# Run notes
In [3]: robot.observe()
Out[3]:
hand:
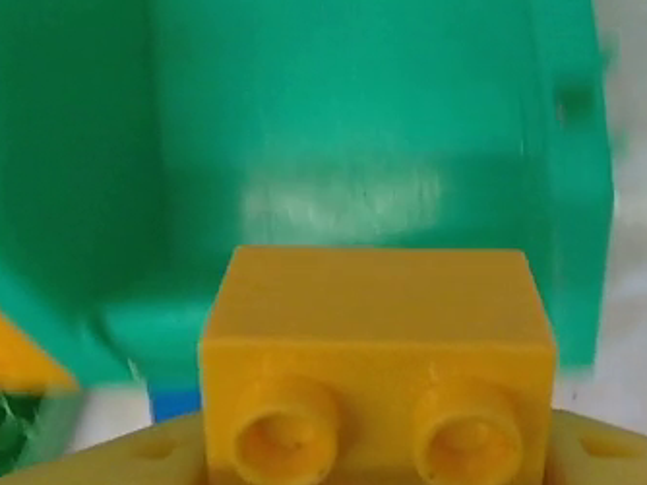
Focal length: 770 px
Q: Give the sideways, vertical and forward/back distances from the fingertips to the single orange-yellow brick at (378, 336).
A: left by 0.0 centimetres, up by 2.7 centimetres, back by 1.2 centimetres
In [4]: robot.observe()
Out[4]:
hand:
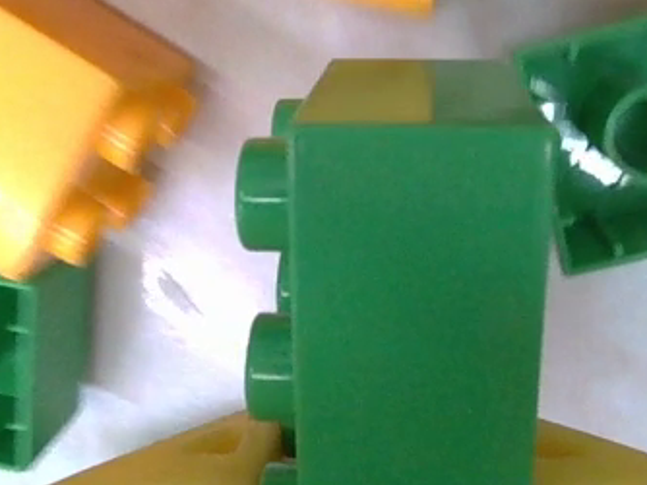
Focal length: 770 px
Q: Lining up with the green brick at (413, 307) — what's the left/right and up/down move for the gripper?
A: right by 0.2 centimetres, up by 4.1 centimetres
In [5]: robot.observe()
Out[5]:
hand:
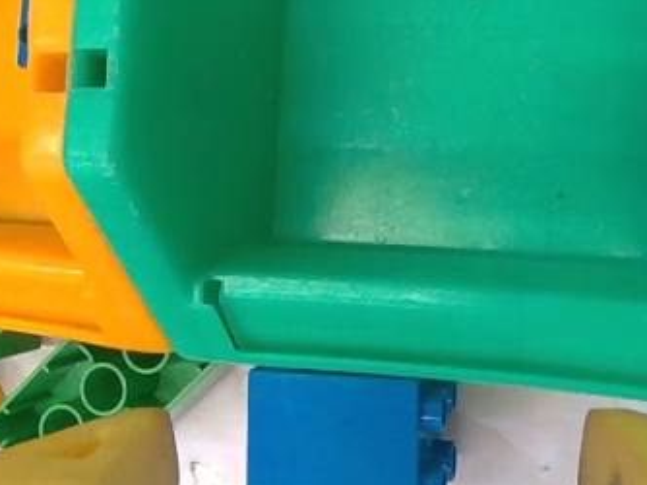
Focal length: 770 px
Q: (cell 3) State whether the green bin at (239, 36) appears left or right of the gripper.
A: left
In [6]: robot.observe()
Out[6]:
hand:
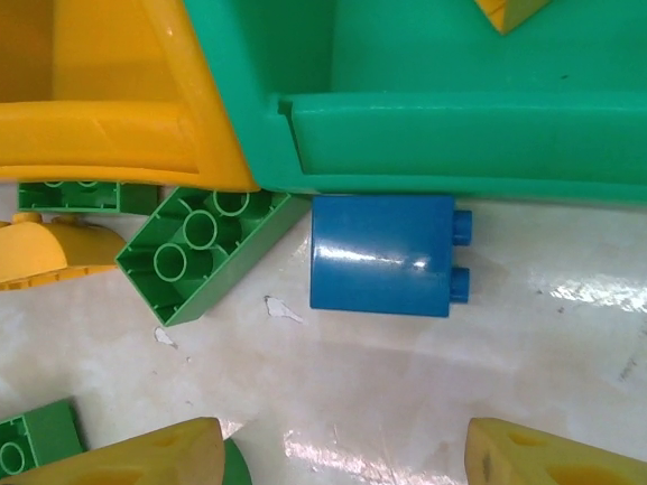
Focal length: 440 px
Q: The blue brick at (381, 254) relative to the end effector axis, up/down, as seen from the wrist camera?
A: up by 2.6 centimetres
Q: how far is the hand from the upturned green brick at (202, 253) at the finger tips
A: 8.7 centimetres
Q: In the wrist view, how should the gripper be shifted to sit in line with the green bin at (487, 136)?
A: right by 3.3 centimetres, up by 5.7 centimetres
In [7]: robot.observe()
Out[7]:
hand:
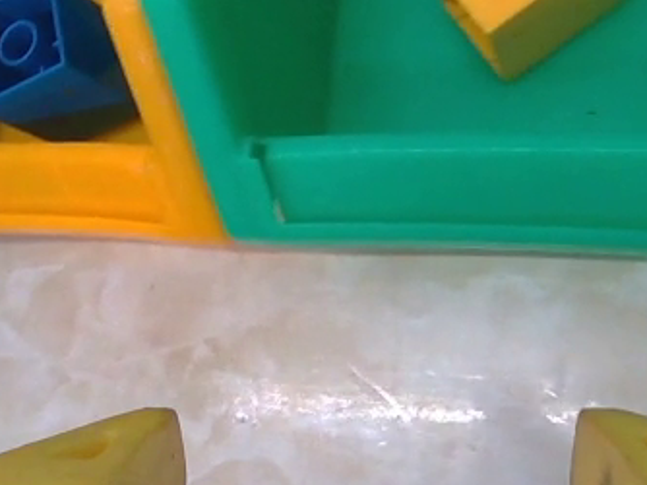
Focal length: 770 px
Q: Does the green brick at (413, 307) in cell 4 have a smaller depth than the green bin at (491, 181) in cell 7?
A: yes
